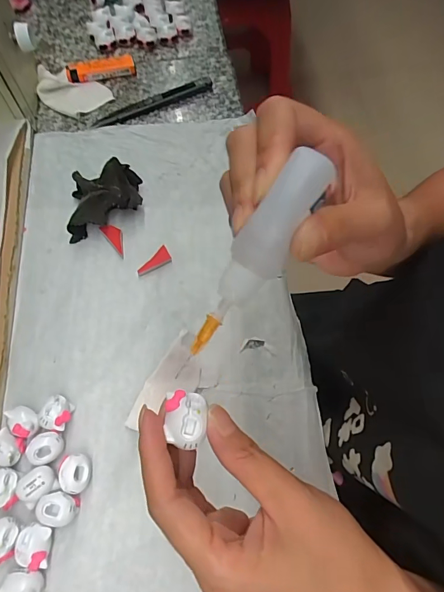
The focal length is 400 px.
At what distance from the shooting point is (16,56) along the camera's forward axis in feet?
1.40

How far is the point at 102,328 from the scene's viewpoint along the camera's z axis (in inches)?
13.52

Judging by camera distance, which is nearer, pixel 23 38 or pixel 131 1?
pixel 23 38

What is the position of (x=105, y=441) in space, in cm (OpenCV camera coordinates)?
(-8.8, 11.0, 30.4)

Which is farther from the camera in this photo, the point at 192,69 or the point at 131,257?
the point at 192,69

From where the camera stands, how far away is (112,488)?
0.29 metres

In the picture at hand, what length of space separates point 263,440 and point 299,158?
223 millimetres

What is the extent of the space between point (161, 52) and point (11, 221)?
0.976 ft

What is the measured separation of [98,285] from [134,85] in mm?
268

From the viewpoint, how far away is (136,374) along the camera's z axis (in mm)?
325

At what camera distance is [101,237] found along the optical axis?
0.38 m

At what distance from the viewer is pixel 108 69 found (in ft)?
1.55

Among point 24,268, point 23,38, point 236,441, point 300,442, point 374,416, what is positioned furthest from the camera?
point 23,38

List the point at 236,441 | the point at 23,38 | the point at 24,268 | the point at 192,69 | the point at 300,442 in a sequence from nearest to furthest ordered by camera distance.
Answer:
the point at 236,441 → the point at 300,442 → the point at 24,268 → the point at 23,38 → the point at 192,69

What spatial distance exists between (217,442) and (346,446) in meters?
0.14

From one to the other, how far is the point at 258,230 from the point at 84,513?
0.24 metres

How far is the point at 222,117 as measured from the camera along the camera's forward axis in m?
0.46

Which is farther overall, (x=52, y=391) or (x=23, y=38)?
(x=23, y=38)

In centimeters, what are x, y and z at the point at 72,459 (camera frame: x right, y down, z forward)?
(-10.5, 11.5, 28.5)

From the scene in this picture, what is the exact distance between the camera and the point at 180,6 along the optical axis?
0.52 metres

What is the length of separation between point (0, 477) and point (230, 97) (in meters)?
0.43

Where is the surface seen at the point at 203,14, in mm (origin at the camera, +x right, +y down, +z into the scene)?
(-25, -379, 543)

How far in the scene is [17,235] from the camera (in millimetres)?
371
